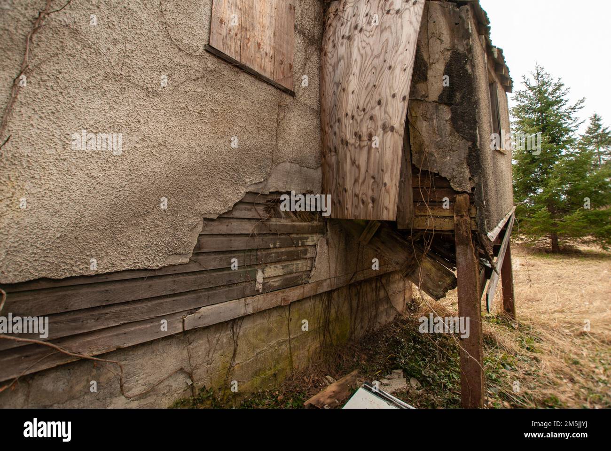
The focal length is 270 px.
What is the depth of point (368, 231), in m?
3.64
